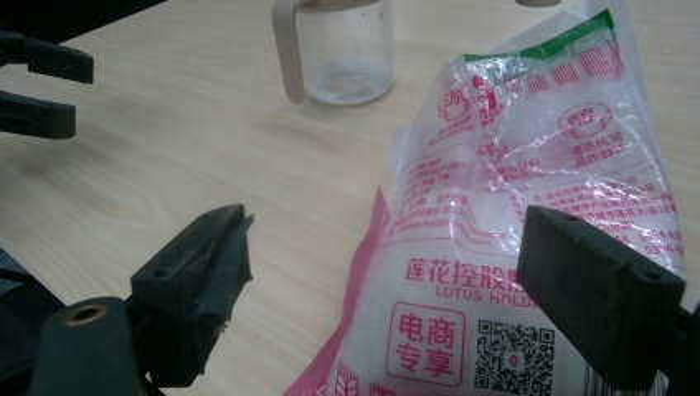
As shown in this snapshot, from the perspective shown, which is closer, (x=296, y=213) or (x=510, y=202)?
(x=510, y=202)

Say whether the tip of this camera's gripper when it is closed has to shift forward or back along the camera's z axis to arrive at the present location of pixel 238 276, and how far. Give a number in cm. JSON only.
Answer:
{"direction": "back", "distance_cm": 3.5}

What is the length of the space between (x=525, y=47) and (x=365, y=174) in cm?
11.6

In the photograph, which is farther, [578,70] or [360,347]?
[578,70]

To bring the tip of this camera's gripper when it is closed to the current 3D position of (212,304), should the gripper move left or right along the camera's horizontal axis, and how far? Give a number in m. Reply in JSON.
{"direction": "left", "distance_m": 0.035}

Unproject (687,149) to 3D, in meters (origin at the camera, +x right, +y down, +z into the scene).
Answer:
(0.213, -0.030, 0.225)

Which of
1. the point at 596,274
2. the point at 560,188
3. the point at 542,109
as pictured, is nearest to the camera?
the point at 596,274

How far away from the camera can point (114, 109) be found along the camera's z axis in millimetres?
341

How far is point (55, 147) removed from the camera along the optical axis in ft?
0.998

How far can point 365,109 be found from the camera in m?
0.295

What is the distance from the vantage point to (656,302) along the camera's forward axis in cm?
6.1

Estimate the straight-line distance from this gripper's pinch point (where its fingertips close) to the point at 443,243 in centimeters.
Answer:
3.1

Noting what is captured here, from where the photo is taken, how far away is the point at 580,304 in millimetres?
73

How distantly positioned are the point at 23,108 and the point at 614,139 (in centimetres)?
31.1

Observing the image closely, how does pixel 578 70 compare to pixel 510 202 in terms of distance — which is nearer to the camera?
pixel 510 202

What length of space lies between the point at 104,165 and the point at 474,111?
0.272 meters

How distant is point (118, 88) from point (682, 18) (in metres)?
0.576

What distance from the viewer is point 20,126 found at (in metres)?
0.217

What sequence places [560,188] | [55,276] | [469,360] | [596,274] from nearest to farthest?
[596,274] → [469,360] → [560,188] → [55,276]

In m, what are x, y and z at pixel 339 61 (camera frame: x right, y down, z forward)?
(-0.007, -0.103, 0.271)

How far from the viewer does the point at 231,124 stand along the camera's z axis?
0.300 meters

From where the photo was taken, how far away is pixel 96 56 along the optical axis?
446 mm

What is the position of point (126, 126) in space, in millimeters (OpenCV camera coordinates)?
(-198, -64, 317)

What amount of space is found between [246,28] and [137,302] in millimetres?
475

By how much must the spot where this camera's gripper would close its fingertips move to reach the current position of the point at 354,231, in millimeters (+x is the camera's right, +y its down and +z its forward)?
(-6, 13, 92)

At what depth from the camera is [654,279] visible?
0.062 metres

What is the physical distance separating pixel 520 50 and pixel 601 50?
0.121ft
